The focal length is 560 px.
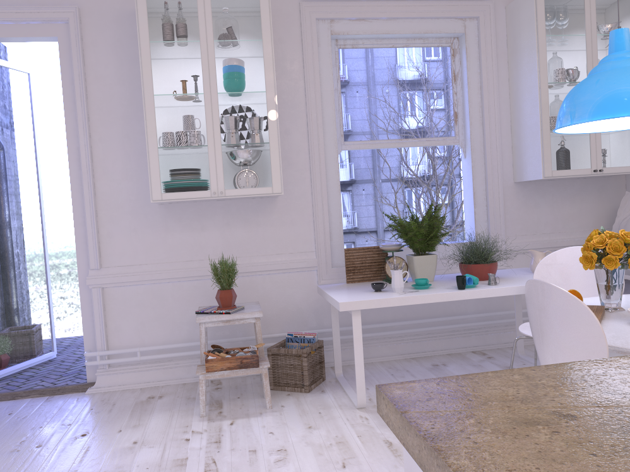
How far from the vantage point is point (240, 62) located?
3.50 metres

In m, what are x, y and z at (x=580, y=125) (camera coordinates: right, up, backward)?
(1.28, 0.53, -2.70)

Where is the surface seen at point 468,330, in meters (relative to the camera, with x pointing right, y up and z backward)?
(1.16, -0.71, -4.22)

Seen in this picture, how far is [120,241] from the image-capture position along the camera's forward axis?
150 inches

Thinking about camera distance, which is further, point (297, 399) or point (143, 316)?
point (143, 316)

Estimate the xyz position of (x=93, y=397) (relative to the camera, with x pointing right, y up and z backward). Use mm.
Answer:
(-1443, -1053, -3645)

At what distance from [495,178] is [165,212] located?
2422 mm

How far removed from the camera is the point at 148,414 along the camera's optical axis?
10.7 feet

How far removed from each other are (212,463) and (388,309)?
1.92 metres

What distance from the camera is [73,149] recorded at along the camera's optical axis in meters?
3.78

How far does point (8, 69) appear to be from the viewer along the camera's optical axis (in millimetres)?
4408

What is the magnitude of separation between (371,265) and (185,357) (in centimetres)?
144

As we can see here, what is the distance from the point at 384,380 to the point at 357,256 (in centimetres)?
82

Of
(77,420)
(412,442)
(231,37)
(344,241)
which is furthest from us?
(344,241)

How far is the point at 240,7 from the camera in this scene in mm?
3482

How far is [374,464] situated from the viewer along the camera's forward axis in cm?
245

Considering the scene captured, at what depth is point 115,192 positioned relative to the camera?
149 inches

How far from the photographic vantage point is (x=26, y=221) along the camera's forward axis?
4.50 meters

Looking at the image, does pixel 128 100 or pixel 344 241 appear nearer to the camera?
pixel 128 100

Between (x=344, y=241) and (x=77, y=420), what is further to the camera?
(x=344, y=241)

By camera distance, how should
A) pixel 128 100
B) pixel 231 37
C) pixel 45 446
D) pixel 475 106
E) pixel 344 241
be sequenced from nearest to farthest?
pixel 45 446 → pixel 231 37 → pixel 128 100 → pixel 475 106 → pixel 344 241

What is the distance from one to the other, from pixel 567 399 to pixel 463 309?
3.54 metres

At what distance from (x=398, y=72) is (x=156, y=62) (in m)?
1.79
